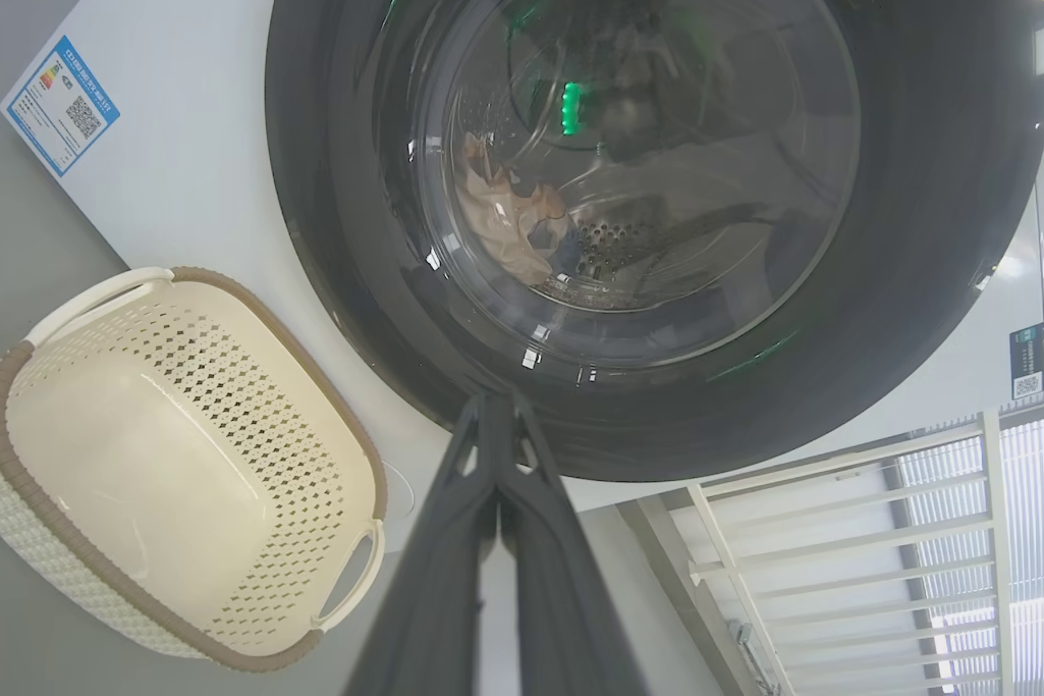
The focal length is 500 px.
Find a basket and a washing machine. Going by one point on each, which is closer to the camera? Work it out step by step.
Basket: at (173, 475), depth ≈ 46.8 cm
Washing machine: at (685, 198), depth ≈ 35.8 cm
Depths: 35.8 < 46.8
Closer: washing machine
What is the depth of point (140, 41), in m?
0.356
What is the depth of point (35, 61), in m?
0.381
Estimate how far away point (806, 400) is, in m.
0.368
